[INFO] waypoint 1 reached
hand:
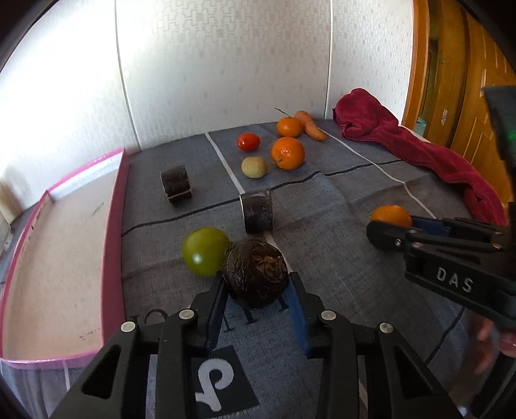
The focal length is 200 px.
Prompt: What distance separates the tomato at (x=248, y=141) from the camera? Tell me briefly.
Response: Depth: 25.1 centimeters.

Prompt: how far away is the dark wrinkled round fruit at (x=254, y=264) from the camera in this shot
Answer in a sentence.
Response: It's 10.3 centimeters away.

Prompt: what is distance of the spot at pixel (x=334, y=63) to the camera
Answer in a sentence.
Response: It's 29.4 centimeters away.

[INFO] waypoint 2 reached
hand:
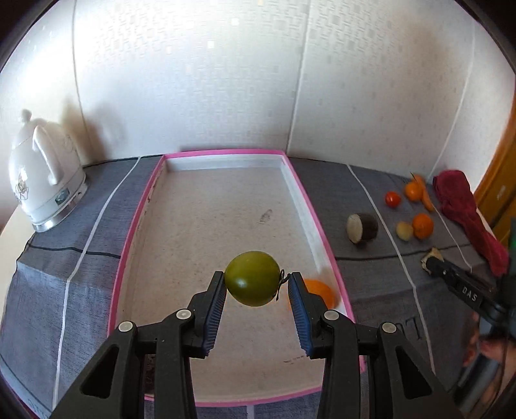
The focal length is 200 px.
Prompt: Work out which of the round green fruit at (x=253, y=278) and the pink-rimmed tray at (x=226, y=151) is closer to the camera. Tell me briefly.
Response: The round green fruit.

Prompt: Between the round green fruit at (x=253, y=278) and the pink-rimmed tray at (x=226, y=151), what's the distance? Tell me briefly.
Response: Roughly 23.3 centimeters in a straight line.

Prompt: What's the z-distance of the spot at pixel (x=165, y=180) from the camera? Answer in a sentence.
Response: The spot at pixel (x=165, y=180) sits about 26.6 centimeters away.

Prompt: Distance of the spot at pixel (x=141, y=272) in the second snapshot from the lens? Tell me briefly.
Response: 16.9 centimeters.

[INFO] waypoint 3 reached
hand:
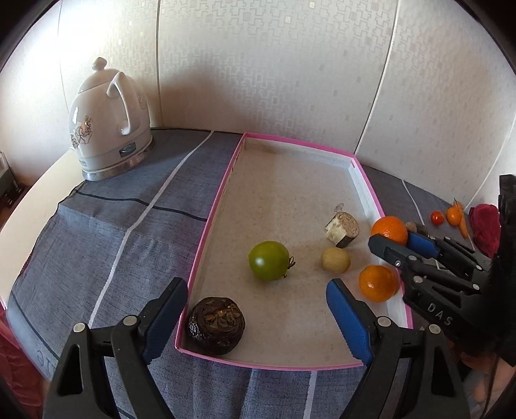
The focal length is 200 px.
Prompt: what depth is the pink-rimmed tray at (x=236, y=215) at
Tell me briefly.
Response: 21.4 centimeters from the camera.

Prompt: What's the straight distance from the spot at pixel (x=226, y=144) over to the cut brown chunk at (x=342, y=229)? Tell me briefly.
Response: Close to 23.6 centimeters.

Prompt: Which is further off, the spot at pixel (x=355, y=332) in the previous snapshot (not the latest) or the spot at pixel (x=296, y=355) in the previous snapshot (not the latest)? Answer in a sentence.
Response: I'd go with the spot at pixel (x=296, y=355) in the previous snapshot (not the latest).

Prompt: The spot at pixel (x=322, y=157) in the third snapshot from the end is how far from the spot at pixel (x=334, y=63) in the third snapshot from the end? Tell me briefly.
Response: Somewhere around 27.1 centimeters.

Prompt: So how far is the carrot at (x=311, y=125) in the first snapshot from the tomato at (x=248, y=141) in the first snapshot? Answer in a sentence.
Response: The distance is about 12.5 centimeters.

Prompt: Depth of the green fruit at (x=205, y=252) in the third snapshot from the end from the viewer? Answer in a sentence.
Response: I'd say 11.6 centimeters.

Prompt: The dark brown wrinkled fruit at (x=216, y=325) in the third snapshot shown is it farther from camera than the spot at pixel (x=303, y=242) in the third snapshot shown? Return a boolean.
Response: False

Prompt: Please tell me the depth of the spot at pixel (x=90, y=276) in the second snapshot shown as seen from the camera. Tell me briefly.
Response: Looks like 15.1 centimeters.

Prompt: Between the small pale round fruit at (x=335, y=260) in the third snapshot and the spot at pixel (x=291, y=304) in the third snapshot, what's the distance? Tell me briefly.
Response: Around 5.4 centimeters.

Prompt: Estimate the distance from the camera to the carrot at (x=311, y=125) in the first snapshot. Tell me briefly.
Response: About 29.4 centimeters.

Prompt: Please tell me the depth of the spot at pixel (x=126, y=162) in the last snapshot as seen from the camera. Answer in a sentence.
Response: I'd estimate 25.3 centimeters.

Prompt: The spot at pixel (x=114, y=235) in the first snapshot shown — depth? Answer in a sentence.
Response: I'd say 13.8 centimeters.

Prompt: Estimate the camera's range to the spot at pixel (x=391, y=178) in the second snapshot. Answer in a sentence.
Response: The depth is 34.1 centimeters.

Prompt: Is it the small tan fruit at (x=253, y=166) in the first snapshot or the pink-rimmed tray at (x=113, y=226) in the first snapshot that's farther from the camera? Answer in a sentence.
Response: The small tan fruit is deeper.

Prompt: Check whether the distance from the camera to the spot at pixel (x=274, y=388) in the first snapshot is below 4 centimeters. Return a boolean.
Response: False

